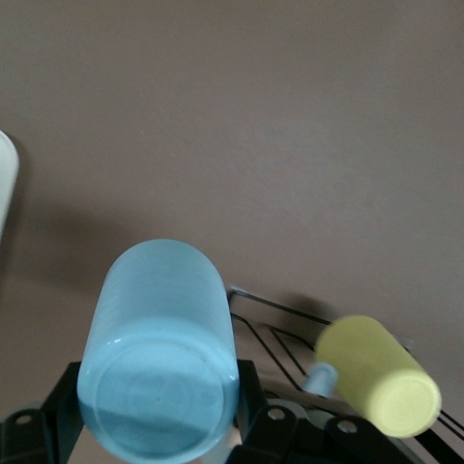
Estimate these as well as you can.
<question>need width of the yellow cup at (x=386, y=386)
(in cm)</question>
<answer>I'd say 6.2 centimetres.</answer>
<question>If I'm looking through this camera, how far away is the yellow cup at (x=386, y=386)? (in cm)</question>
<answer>I'd say 27.0 centimetres.</answer>
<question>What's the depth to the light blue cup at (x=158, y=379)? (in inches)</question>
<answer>Looks like 4.8 inches.</answer>
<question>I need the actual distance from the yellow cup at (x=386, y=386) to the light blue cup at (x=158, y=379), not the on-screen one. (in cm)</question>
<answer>Just about 22.3 centimetres.</answer>
